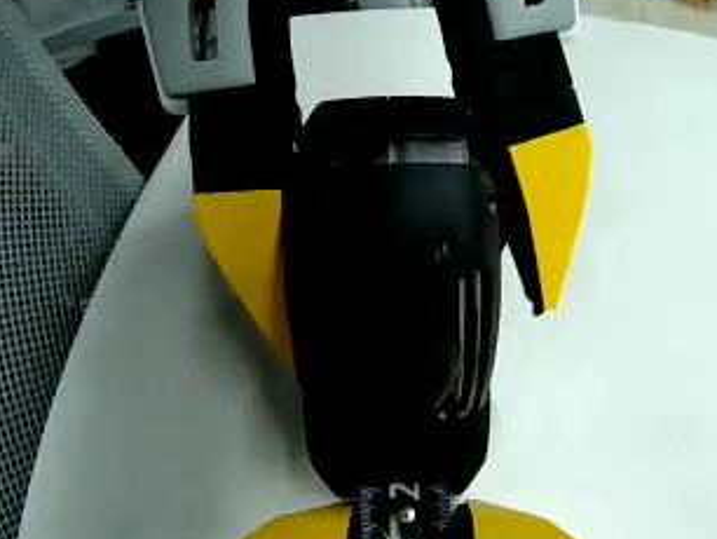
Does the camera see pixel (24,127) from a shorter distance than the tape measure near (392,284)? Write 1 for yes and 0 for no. 0
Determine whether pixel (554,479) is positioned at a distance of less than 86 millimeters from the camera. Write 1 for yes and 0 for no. 0
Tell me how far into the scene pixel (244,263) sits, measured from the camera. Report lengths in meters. 0.114 meters
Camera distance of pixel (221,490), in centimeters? 13.1 centimeters
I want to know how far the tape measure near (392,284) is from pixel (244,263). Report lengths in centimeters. 4.0 centimeters
